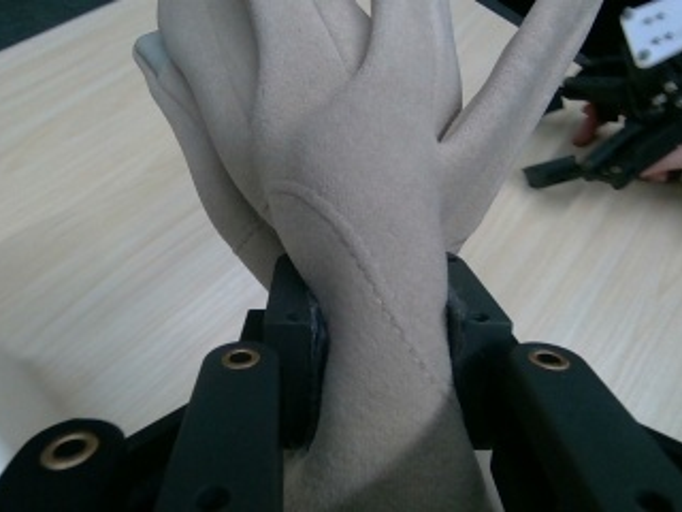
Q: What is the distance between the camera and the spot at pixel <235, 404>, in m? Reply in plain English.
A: The spot at pixel <235, 404> is at a depth of 0.062m.
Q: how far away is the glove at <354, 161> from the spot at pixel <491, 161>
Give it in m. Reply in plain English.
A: The glove at <354, 161> lies at a distance from the spot at pixel <491, 161> of about 0.045m.
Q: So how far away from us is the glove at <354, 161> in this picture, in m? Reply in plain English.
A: From where the picture was taken, the glove at <354, 161> is about 0.088m away.
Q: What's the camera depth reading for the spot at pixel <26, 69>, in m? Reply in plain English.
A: The camera sees the spot at pixel <26, 69> at a depth of 0.370m.
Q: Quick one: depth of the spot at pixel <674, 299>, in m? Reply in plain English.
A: From the look of it, the spot at pixel <674, 299> is 0.371m from the camera.
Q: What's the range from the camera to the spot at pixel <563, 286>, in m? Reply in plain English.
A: The camera depth at the spot at pixel <563, 286> is 0.359m.
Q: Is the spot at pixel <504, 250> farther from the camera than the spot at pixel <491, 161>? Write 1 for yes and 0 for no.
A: 1
